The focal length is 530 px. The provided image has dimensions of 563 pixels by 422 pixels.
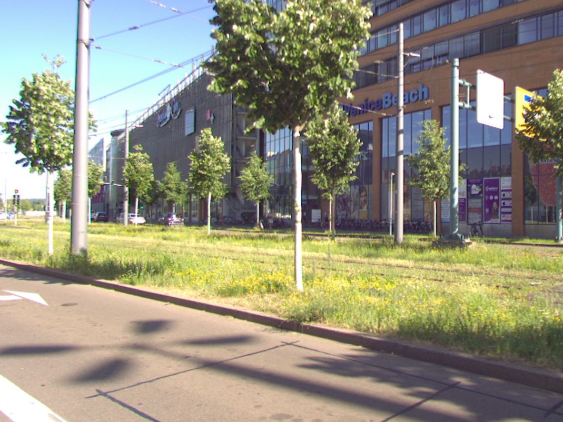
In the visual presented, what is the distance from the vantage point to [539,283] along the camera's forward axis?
39.5ft

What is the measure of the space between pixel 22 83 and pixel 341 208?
133ft

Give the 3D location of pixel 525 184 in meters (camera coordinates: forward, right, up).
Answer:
(36.29, 17.84, 1.82)

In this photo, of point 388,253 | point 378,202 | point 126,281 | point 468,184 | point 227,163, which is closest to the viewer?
point 126,281

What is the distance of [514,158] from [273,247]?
2177 centimetres

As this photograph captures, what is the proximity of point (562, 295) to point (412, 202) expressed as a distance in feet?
120

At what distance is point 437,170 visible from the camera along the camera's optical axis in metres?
33.3

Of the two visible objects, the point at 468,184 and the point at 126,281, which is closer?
the point at 126,281

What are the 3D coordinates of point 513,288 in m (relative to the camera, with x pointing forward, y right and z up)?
(11.18, 5.17, -1.68)

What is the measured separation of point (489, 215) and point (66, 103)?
102ft

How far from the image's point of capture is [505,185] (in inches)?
1473

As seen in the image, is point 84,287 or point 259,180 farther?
point 259,180

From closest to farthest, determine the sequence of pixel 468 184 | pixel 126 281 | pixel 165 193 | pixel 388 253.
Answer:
pixel 126 281 < pixel 388 253 < pixel 468 184 < pixel 165 193

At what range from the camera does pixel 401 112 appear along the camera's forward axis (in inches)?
884

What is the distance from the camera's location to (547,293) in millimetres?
10201

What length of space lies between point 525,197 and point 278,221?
29.7 metres

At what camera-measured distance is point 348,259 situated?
19592mm

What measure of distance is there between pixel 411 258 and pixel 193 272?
28.9 ft

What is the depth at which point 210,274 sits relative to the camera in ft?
38.7

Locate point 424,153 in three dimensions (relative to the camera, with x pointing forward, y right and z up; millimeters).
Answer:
(33462, 9404, 3690)

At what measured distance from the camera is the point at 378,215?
4888 centimetres

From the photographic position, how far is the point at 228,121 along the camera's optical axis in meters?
73.4

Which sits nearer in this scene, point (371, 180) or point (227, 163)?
point (227, 163)
